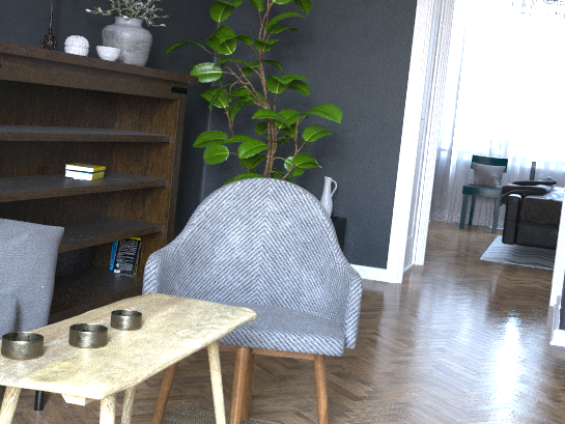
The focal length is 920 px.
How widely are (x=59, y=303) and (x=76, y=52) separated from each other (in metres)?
1.12

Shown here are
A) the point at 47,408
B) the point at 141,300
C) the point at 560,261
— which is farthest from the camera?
the point at 560,261

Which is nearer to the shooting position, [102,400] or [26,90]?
[102,400]

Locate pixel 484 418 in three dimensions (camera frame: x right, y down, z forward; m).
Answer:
(0.74, 0.76, 3.33)

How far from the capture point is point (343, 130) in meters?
6.09

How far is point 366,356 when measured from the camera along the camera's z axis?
407 centimetres

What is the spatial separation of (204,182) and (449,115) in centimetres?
475

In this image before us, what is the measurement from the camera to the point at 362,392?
3523 mm

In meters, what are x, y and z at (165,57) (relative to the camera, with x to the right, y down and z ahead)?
(-0.70, -0.93, 5.62)

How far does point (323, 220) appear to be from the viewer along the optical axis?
293cm

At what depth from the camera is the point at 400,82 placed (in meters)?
5.95

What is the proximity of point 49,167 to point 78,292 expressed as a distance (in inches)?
24.2

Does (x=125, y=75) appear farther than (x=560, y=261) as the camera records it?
No

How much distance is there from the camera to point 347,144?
609 centimetres

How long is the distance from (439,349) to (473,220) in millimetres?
6218

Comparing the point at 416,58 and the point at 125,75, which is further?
the point at 416,58

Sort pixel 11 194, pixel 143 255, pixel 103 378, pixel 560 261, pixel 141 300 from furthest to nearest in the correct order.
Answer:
pixel 560 261 > pixel 143 255 > pixel 11 194 > pixel 141 300 > pixel 103 378

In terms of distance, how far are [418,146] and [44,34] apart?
300 centimetres

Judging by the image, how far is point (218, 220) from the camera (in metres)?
2.97

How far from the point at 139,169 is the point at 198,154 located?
131cm

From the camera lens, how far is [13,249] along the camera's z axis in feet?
9.37

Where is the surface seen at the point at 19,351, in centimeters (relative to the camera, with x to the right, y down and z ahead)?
(-46, 25, 167)

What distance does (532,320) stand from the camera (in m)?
5.20
